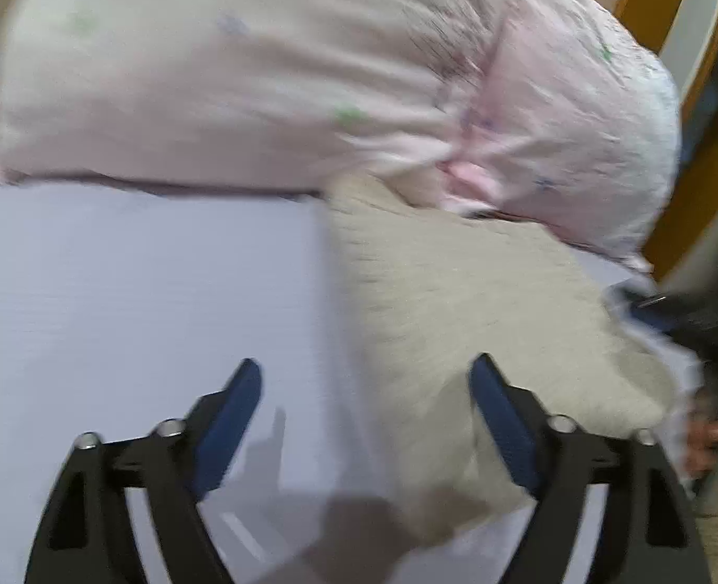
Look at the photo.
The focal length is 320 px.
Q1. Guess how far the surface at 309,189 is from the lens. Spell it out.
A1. Ten inches

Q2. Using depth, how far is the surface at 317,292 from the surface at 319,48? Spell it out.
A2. Six inches

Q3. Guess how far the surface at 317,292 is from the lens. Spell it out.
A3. Eight inches

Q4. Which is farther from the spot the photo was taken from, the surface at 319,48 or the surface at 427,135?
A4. The surface at 427,135

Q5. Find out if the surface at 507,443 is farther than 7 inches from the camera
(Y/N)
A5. N

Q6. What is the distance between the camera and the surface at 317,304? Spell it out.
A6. Seven inches

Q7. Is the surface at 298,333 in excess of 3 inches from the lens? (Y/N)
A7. Y

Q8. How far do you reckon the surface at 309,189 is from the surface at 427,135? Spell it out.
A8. Four inches

